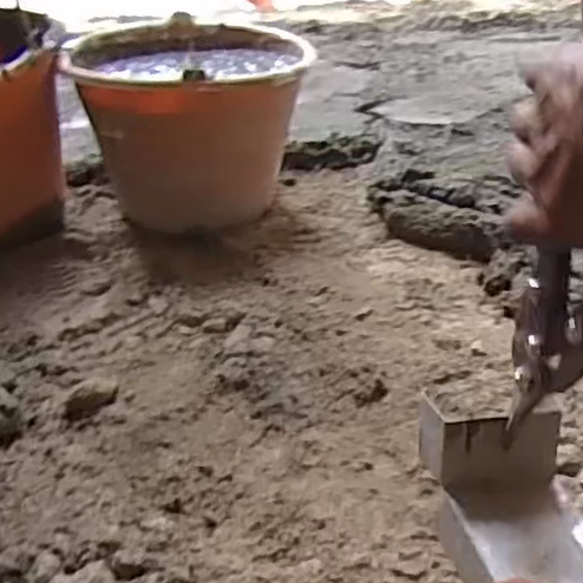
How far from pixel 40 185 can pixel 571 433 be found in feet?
1.909

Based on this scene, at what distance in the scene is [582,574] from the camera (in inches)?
16.36

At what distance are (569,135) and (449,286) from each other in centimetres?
52.6

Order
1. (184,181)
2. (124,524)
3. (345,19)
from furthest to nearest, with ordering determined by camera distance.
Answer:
(345,19)
(184,181)
(124,524)

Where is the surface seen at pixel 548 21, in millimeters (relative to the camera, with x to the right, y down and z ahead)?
(503, -529, 1489)

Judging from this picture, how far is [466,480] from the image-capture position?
0.457m

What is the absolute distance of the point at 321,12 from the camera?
1.518 m

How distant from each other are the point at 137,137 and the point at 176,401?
0.322 m

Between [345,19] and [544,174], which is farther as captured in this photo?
[345,19]

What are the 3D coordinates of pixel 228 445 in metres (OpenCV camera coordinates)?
(-0.051, 0.125, 0.636)

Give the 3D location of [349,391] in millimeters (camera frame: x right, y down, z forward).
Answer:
(51, 87, 676)

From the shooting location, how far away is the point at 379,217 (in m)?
0.929

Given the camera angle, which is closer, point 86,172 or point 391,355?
point 391,355

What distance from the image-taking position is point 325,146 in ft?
3.499

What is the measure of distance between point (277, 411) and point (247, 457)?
51mm

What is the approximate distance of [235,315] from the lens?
0.751 m

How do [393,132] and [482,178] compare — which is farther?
[393,132]

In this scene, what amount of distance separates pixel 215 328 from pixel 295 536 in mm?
241

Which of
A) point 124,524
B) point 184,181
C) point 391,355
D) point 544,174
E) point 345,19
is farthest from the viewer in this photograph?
point 345,19

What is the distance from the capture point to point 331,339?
727 mm

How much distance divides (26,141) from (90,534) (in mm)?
417

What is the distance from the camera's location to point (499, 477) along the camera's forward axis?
46.3 cm

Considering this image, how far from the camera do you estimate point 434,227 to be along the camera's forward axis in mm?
878
